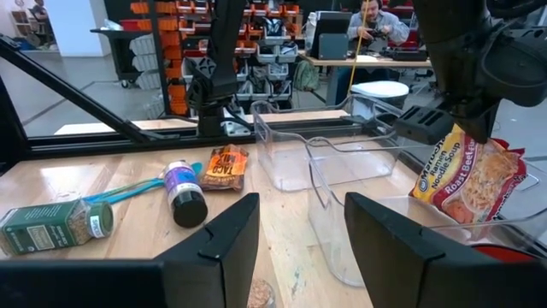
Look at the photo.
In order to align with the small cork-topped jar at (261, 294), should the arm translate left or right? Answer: For the small cork-topped jar at (261, 294), it's left.
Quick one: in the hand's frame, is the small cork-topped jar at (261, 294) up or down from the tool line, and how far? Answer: It's 0.179 m down.
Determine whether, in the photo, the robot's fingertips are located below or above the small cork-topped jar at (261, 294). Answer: In the photo, the robot's fingertips are above the small cork-topped jar at (261, 294).
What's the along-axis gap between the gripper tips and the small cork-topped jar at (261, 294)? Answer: About 0.118 m.
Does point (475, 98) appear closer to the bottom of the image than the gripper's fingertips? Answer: No.
